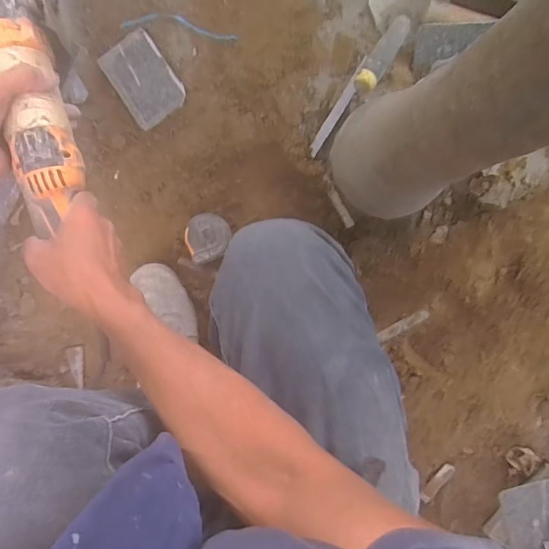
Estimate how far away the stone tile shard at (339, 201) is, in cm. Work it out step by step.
Endpoints: (323, 176), (352, 227)
True size ≈ 8.6 cm
Size in the image = √((352 − 323)² + (227 − 176)²) = 59 px
Focal length ≈ 420 px
Distance = focal length × true size ÷ size in the image = 420 × 8.6 ÷ 59 = 61.2 cm
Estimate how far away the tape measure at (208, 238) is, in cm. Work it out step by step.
Endpoints: (206, 212), (206, 263)
True size ≈ 7.8 cm
Size in the image = 263 − 212 = 51 px
Distance = focal length × true size ÷ size in the image = 420 × 7.8 ÷ 51 = 64.2 cm
